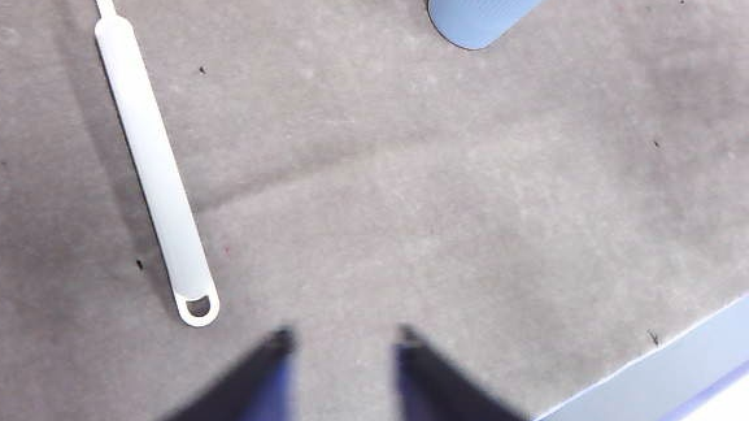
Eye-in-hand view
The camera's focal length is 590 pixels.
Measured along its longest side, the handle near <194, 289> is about 170 mm.
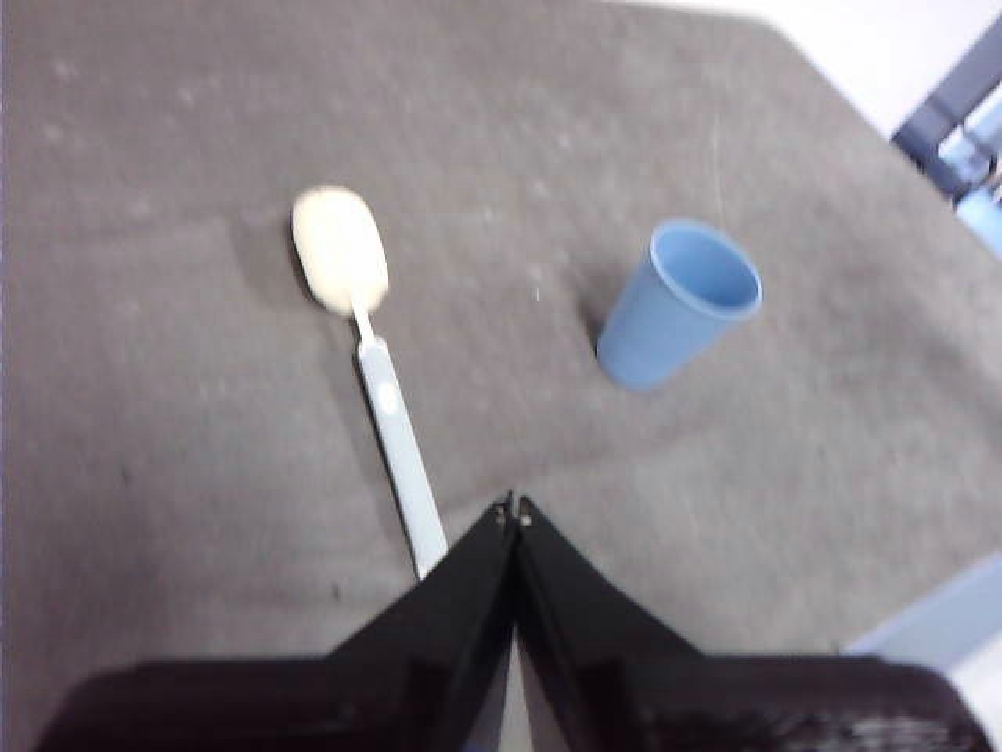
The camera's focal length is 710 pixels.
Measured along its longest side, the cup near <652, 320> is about 120 mm.
